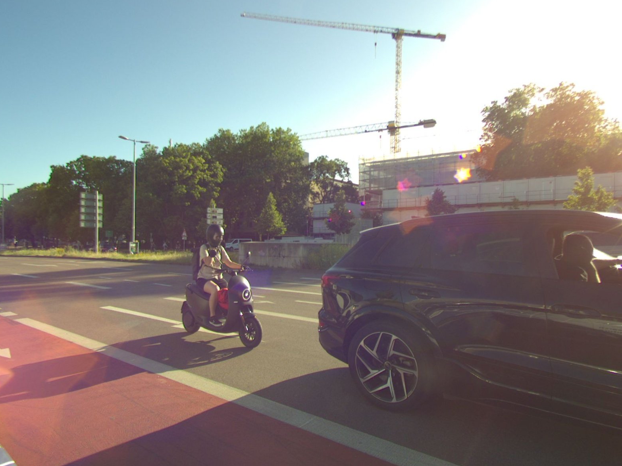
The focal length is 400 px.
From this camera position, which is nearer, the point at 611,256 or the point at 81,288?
the point at 611,256

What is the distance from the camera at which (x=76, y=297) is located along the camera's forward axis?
1001cm

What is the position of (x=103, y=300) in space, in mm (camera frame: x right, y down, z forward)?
(-5188, 1630, 9584)

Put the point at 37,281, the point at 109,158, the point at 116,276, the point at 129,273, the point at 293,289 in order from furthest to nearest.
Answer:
the point at 109,158 → the point at 129,273 → the point at 116,276 → the point at 37,281 → the point at 293,289

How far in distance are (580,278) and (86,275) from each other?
17.6 m

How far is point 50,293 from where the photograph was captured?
10.7 metres

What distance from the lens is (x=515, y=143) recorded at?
5288cm

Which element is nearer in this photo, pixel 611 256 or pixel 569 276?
pixel 569 276

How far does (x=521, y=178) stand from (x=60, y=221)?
77812mm

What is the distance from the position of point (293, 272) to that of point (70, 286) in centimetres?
806

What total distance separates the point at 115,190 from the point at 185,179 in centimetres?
2079

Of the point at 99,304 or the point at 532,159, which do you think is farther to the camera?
the point at 532,159

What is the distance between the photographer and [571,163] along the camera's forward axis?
55043 mm

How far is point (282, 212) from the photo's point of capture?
7969cm

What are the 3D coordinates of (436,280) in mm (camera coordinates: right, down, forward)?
(979, 370, 3196)

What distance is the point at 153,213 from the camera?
59.3 meters

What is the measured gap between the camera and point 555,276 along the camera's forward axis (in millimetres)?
2762

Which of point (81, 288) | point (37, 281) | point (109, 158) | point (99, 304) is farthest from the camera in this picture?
point (109, 158)

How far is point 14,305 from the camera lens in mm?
8712

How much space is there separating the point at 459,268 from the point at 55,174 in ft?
299

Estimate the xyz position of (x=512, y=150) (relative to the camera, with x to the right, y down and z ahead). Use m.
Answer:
(25.96, -10.35, 52.94)

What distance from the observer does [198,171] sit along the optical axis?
6276 centimetres

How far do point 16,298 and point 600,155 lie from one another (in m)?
56.4
